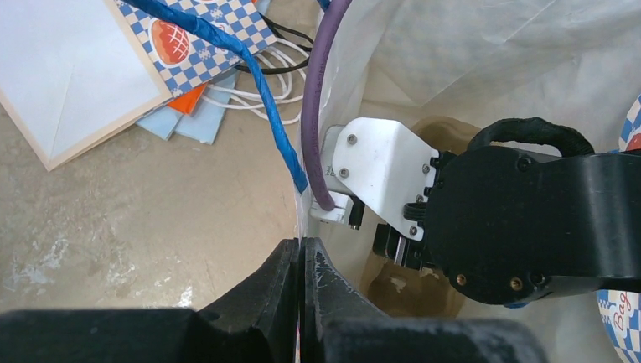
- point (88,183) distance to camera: 14.8in
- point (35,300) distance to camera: 13.8in
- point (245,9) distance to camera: 15.9in
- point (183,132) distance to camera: 15.6in
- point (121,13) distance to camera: 15.1in
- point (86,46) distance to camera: 14.9in
